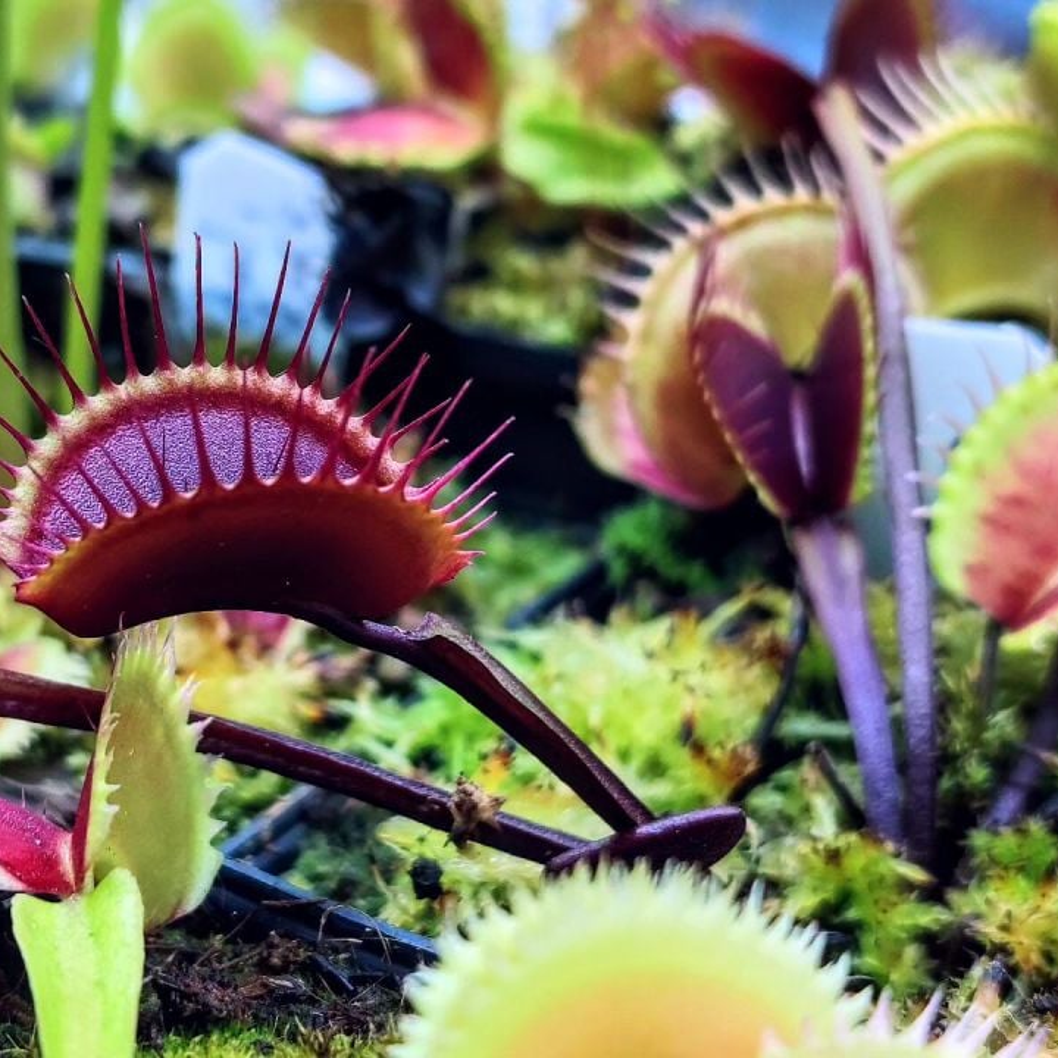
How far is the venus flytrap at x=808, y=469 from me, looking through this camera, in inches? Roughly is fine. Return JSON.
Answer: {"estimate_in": 6}
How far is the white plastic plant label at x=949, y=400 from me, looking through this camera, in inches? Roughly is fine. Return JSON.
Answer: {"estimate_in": 6}
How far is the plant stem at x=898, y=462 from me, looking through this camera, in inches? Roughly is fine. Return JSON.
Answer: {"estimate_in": 6}
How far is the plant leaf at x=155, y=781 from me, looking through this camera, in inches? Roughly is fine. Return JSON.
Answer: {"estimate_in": 5}
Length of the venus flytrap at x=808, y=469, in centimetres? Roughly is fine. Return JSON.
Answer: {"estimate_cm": 5}
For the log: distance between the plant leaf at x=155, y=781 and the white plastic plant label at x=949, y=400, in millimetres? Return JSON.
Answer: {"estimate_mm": 81}
